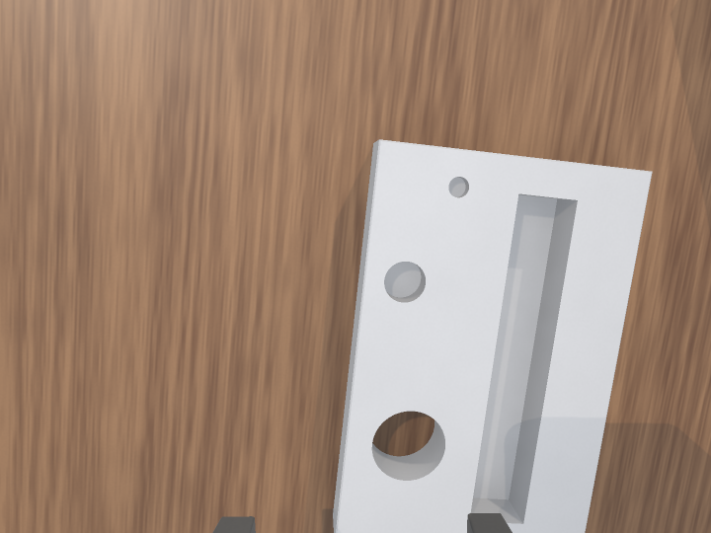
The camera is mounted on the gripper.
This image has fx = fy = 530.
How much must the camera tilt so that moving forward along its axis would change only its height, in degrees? 10 deg
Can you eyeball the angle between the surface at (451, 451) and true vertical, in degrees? 90 deg
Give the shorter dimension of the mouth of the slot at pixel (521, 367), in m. 0.02 m
